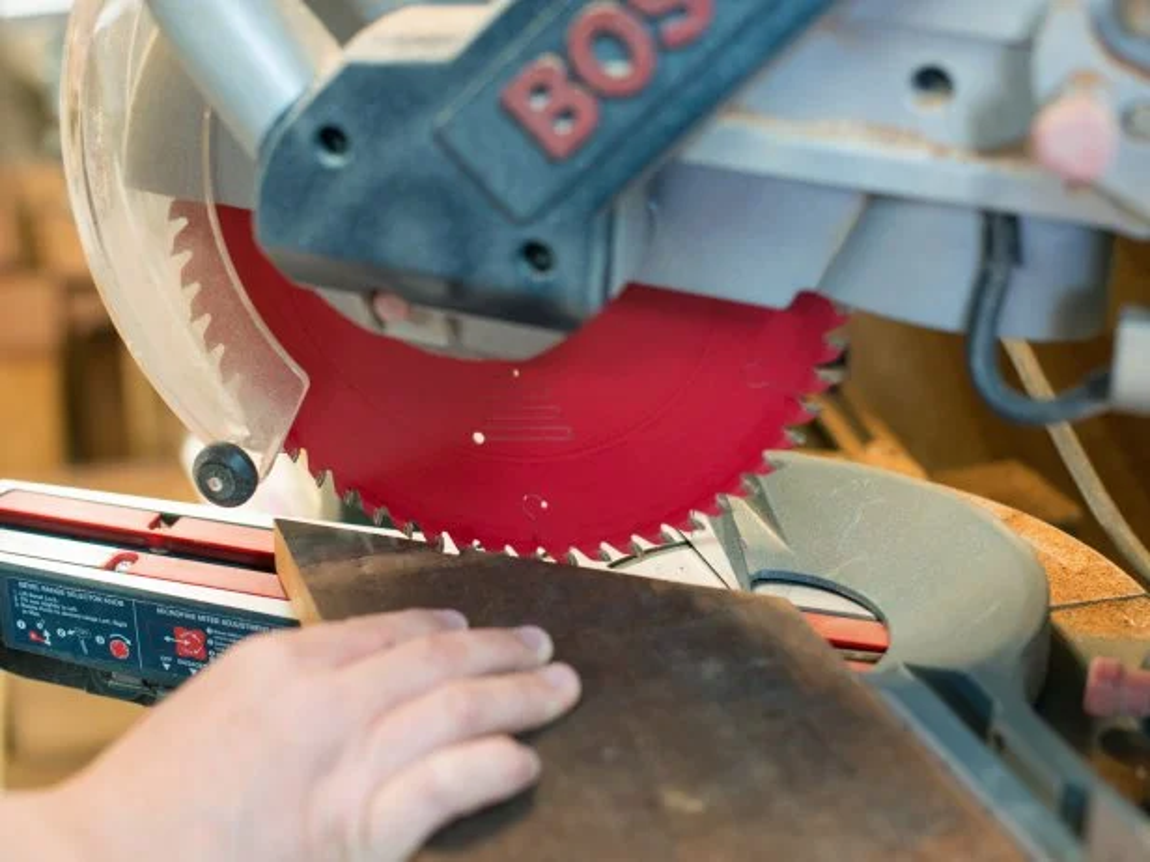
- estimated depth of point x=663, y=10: 61.9 centimeters
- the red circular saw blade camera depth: 78.8 centimeters
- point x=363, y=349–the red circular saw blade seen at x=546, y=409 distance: 7.6 centimeters
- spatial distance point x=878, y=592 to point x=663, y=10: 31.7 centimeters
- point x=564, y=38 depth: 63.0 centimeters
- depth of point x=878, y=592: 85.2 centimeters
